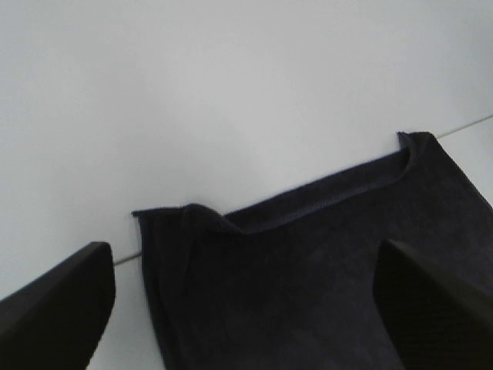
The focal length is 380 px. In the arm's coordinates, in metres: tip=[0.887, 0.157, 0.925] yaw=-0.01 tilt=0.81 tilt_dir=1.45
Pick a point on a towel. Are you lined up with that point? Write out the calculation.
Towel: pixel (323, 263)
Spot straight below the gripper: (210, 315)
Error right in the picture: about 0.095 m
Error up in the picture: about 0.042 m
Picture right, in the arm's axes = (cos(yaw), sin(yaw)) = (cos(-0.01), sin(-0.01)) = (1.000, -0.010)
Picture up, in the arm's axes = (-sin(yaw), cos(yaw)) = (0.010, 1.000)
Move = error right * picture right + error up * picture up = 0.095 * (1.000, -0.010) + 0.042 * (0.010, 1.000) = (0.095, 0.041) m
New position = tip + move = (0.887, 0.157) + (0.095, 0.041) = (0.982, 0.198) m
Length of the move = sqrt(0.095^2 + 0.041^2) = 0.103 m
Lined up (within 0.02 m)? 0.103 >= 0.02, so no
